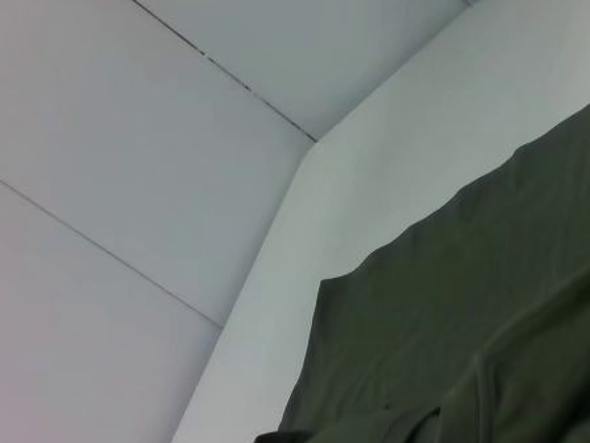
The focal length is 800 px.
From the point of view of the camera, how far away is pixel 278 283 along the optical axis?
39.50 inches

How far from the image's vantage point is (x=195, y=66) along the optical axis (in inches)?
49.13

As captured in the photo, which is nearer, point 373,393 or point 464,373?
point 464,373

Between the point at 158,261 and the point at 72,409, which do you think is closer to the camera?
the point at 72,409

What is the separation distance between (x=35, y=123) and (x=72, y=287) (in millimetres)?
230

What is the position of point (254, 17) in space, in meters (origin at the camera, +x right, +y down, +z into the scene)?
(-0.059, -0.298, 1.168)

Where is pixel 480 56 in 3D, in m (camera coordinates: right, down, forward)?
(0.205, -0.183, 0.879)

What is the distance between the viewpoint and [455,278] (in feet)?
1.996

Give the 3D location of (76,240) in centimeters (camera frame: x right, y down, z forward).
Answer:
(-28.4, 2.4, 105.3)

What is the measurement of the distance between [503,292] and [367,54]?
0.682m

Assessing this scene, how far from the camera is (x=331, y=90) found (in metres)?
1.229

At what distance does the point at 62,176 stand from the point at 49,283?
0.491 ft

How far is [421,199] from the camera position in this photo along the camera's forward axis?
2.530 feet

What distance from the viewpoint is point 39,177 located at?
1.055 m

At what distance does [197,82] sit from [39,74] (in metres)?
0.241

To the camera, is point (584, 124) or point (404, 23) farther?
point (404, 23)

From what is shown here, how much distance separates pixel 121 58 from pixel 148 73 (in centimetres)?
4.5

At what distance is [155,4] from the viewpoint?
1207mm

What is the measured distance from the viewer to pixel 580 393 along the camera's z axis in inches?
15.81

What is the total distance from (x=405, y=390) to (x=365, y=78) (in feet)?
2.302

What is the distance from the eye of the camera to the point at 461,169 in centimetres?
73.1

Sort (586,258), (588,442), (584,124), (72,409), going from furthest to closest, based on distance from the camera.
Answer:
(72,409), (584,124), (586,258), (588,442)

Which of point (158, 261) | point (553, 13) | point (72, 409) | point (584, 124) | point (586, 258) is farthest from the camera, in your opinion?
point (158, 261)
